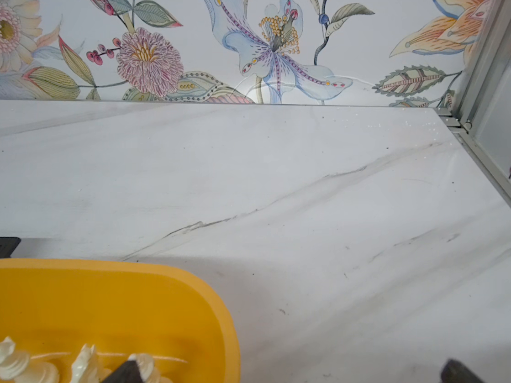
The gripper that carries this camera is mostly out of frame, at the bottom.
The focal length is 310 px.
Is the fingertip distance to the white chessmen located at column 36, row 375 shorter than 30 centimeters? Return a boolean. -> true
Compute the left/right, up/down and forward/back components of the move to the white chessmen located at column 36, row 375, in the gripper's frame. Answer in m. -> 0.13 meters left; 0.06 meters down; 0.04 meters forward
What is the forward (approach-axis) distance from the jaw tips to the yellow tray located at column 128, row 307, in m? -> 0.06 meters
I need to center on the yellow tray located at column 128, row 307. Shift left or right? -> left
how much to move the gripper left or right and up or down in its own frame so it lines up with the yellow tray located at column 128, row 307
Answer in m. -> 0.08 meters left; 0.03 meters down
